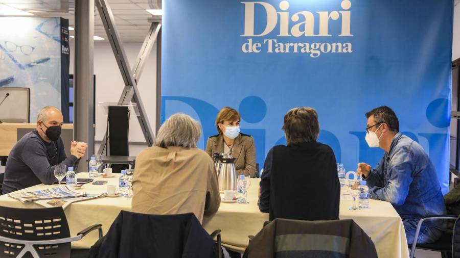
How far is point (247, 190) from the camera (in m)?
3.234
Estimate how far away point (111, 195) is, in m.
3.090
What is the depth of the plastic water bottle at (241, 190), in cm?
310.7
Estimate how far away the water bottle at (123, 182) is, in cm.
327.5
